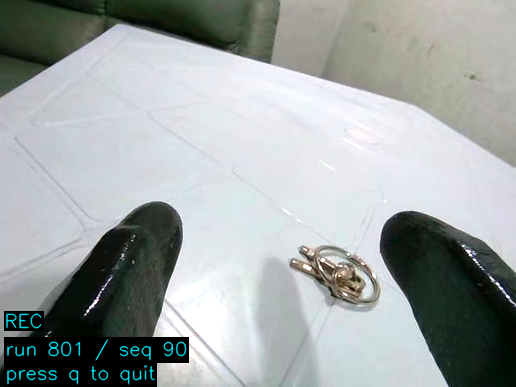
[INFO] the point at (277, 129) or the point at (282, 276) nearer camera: The point at (282, 276).
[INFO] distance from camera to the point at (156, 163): 225 millimeters.
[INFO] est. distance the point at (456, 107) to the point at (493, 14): 242 millimeters.
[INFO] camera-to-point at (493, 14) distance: 859 millimeters.
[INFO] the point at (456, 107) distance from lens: 918 millimeters.
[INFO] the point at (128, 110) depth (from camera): 287 millimeters.
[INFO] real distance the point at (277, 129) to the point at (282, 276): 236 millimeters.
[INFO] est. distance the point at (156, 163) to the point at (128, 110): 93 millimeters.
